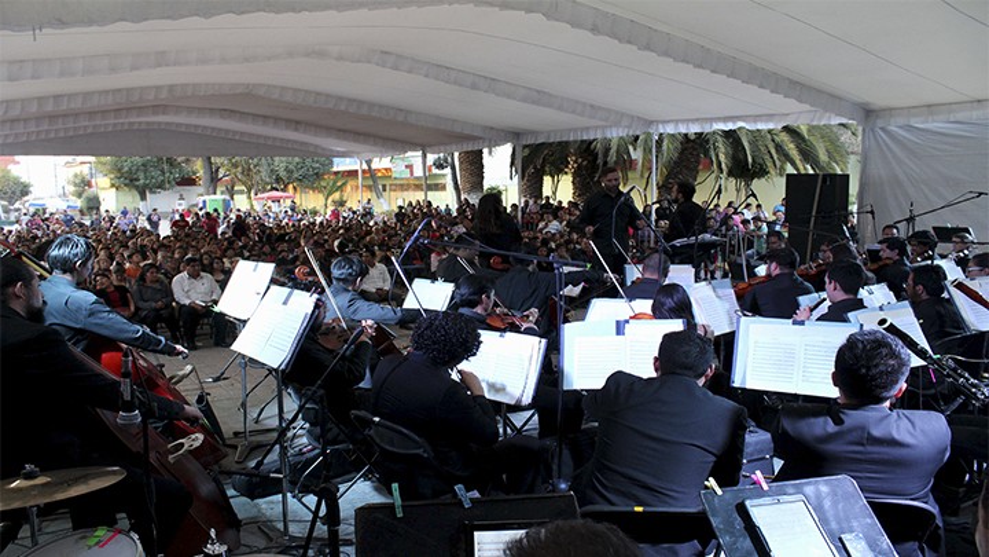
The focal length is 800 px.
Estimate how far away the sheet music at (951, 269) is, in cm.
652.3
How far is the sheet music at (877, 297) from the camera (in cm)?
532.8
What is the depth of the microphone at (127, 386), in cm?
326.4
